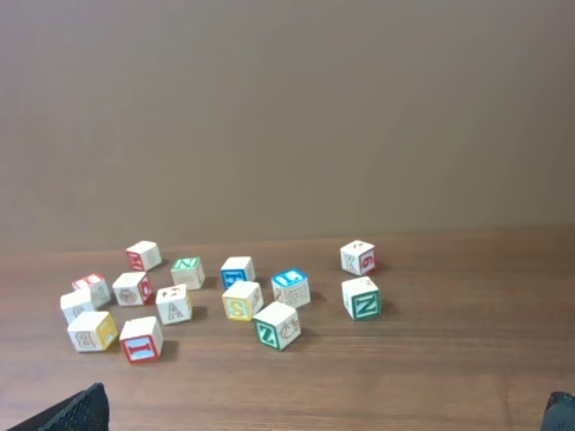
Q: In which horizontal direction in the image must the pale wooden cube located at x=241, y=298 be moved to line up with the gripper?
A: right
Q: If the pale wooden cube located at x=241, y=298 stays put, which way does the green-faced cube located at x=362, y=300 go to reach it, right or left?
A: left
Q: Quick one: is the gripper right or left of the top cube located at x=359, y=251 in the frame?
A: left
